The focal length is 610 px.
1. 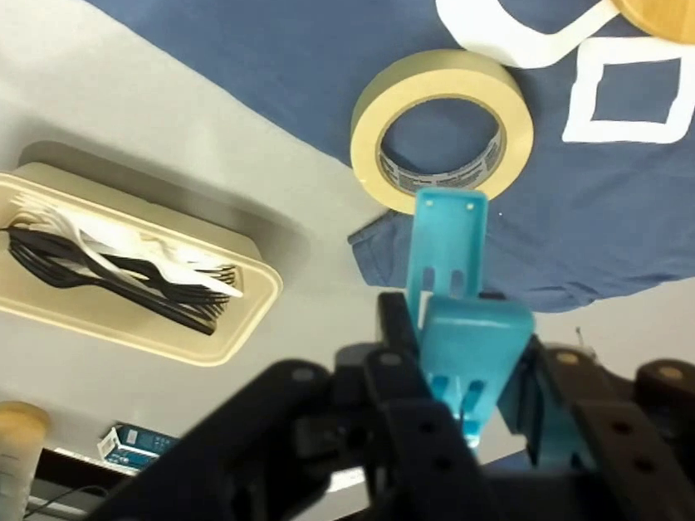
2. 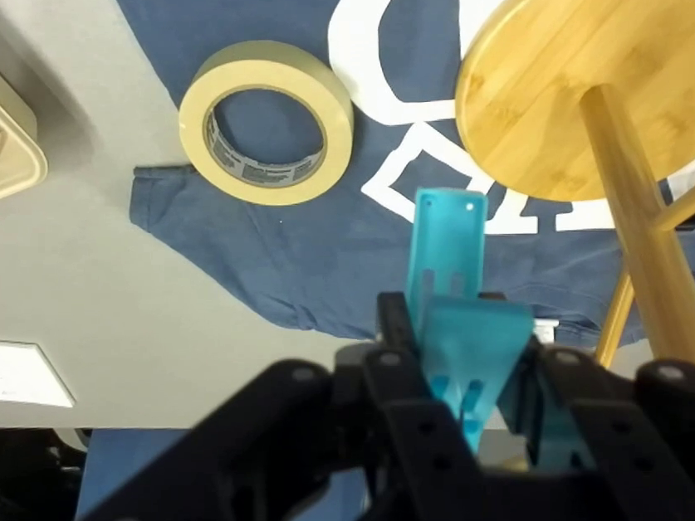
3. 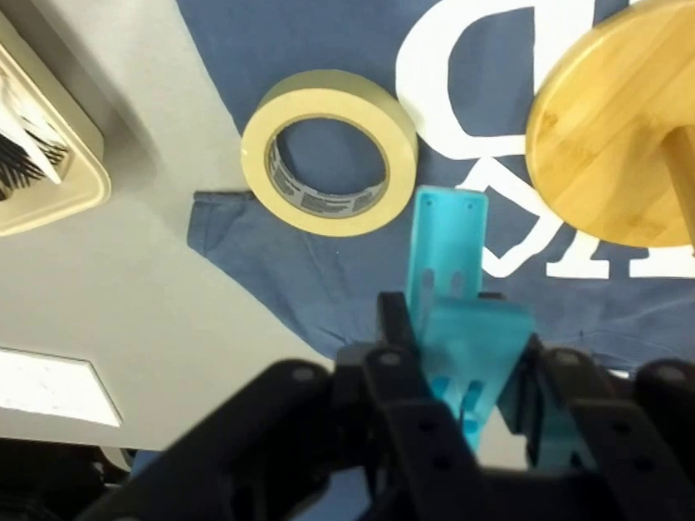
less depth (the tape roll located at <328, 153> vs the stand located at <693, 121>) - the stand
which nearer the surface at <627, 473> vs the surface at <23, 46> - the surface at <627, 473>
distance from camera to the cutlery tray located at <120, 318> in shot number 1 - 518 millimeters
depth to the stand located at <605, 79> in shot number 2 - 351 millimeters
